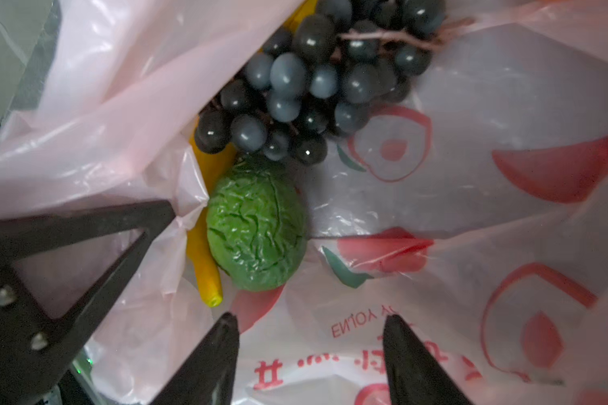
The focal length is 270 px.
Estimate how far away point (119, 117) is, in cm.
9.7
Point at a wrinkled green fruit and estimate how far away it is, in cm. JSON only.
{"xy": [254, 230], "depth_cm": 14.4}
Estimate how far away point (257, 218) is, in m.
0.146
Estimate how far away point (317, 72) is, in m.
0.127
